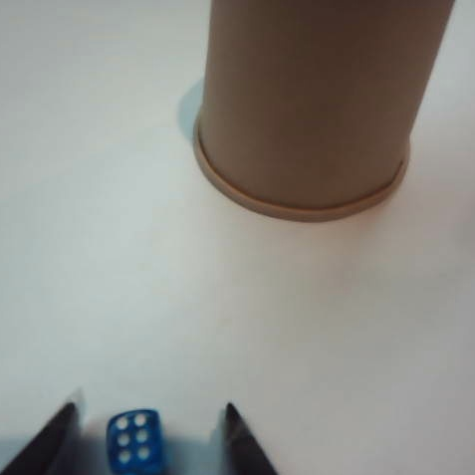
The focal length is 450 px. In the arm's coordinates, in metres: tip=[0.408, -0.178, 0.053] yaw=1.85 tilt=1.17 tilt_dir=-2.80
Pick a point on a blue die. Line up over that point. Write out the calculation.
Blue die: pixel (134, 433)
Going straight down, the gripper lands at: (150, 424)
Gap right in the image ~ -0.003 m
Gap up in the image ~ -0.002 m
Image right, in the arm's axes = (cos(yaw), sin(yaw)) = (cos(1.85), sin(1.85)) = (-0.276, 0.961)
Image up, in the arm's axes = (-sin(yaw), cos(yaw)) = (-0.961, -0.276)
Move = gap right * image right + gap up * image up = -0.003 * (-0.276, 0.961) + (-0.002) * (-0.961, -0.276) = (0.003, -0.002) m
New position = tip + move = (0.408, -0.178) + (0.003, -0.002) = (0.411, -0.180) m
Length of the move = sqrt(0.003**2 + (-0.002)**2) = 0.004 m
Lined up before moving (within 0.02 m)? 0.004 < 0.02, so yes
